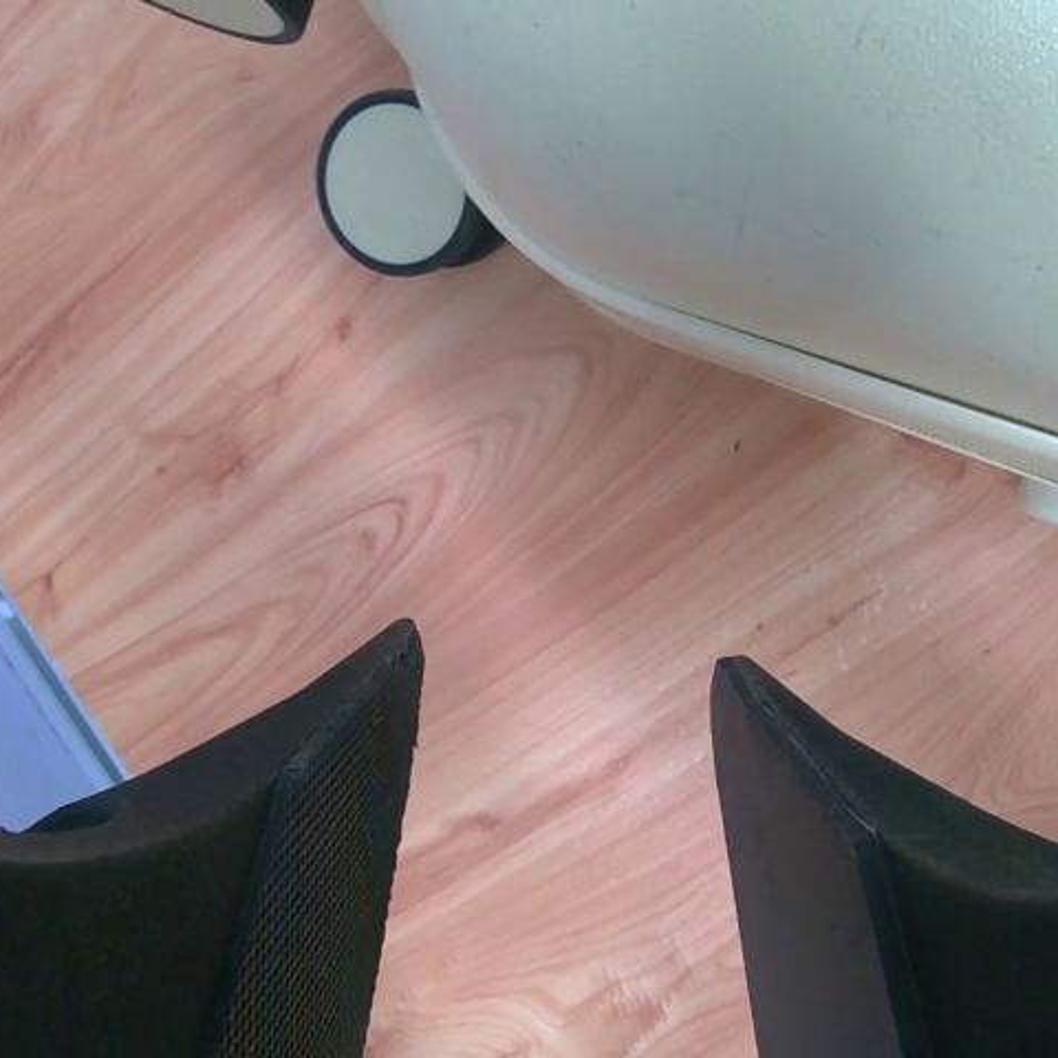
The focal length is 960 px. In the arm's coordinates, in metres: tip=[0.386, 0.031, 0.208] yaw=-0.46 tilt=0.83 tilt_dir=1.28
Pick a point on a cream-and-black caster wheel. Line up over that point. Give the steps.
Cream-and-black caster wheel: pixel (408, 225)
Going straight down, the gripper lands at: (668, 562)
Offset right in the picture ≈ -0.077 m
Offset up in the picture ≈ 0.105 m
Picture right, in the arm's axes = (cos(yaw), sin(yaw)) = (cos(-0.46), sin(-0.46)) = (0.896, -0.444)
Picture up, in the arm's axes = (-sin(yaw), cos(yaw)) = (0.444, 0.896)
Move = offset right × picture right + offset up × picture up = -0.077 × (0.896, -0.444) + 0.105 × (0.444, 0.896) = (-0.022, 0.128) m
Target = tip + move = (0.386, 0.031) + (-0.022, 0.128) = (0.364, 0.159) m
Distance to move = √((-0.022)² + 0.128²) = 0.130 m
Lined up before the move (within 0.02 m)? 0.130 ≥ 0.02, so no
